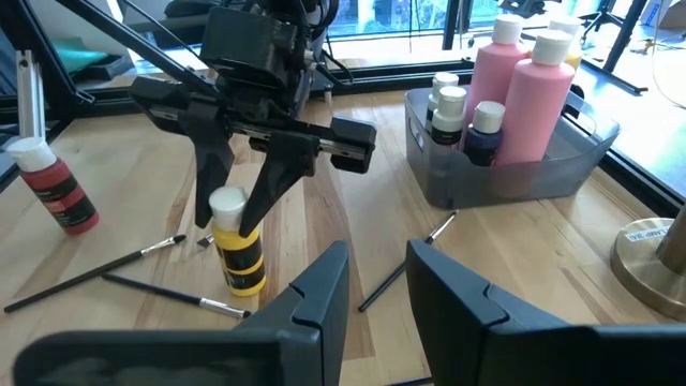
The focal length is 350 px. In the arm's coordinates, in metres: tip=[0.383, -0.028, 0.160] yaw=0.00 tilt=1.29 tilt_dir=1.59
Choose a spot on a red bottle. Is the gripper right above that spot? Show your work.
Red bottle: pixel (49, 182)
Where the gripper would land: below the image
Offset right in the image: about -0.294 m
Offset up in the image: about 0.183 m
Image right, in the arm's axes = (cos(yaw), sin(yaw)) = (cos(0.00), sin(0.00)) = (1.000, 0.000)
Image up, in the arm's axes = (-sin(yaw), cos(yaw)) = (0.000, 1.000)
Move = offset right * image right + offset up * image up = -0.294 * (1.000, 0.000) + 0.183 * (0.000, 1.000) = (-0.294, 0.183) m
Goal = tip + move = (0.383, -0.028) + (-0.294, 0.183) = (0.089, 0.155) m
Length of the move = sqrt((-0.294)^2 + 0.183^2) = 0.346 m
Lined up (within 0.02 m)? 0.346 >= 0.02, so no
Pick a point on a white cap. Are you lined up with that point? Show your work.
White cap: pixel (227, 201)
Where the gripper would land: below the image
Offset right in the image: about -0.100 m
Offset up in the image: about 0.113 m
Image right, in the arm's axes = (cos(yaw), sin(yaw)) = (cos(0.00), sin(0.00)) = (1.000, 0.000)
Image up, in the arm's axes = (-sin(yaw), cos(yaw)) = (0.000, 1.000)
Move = offset right * image right + offset up * image up = -0.100 * (1.000, 0.000) + 0.113 * (0.000, 1.000) = (-0.100, 0.113) m
Goal = tip + move = (0.383, -0.028) + (-0.100, 0.113) = (0.283, 0.085) m
Length of the move = sqrt((-0.100)^2 + 0.113^2) = 0.151 m
Lined up (within 0.02 m)? 0.151 >= 0.02, so no
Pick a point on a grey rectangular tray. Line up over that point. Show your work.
Grey rectangular tray: pixel (515, 173)
Where the gripper would land: below the image
Offset right in the image: about 0.145 m
Offset up in the image: about 0.210 m
Image right, in the arm's axes = (cos(yaw), sin(yaw)) = (cos(0.00), sin(0.00)) = (1.000, 0.000)
Image up, in the arm's axes = (-sin(yaw), cos(yaw)) = (0.000, 1.000)
Move = offset right * image right + offset up * image up = 0.145 * (1.000, 0.000) + 0.210 * (0.000, 1.000) = (0.145, 0.210) m
Goal = tip + move = (0.383, -0.028) + (0.145, 0.210) = (0.528, 0.182) m
Length of the move = sqrt(0.145^2 + 0.210^2) = 0.255 m
Lined up to begin with (within 0.02 m)? 0.255 >= 0.02, so no
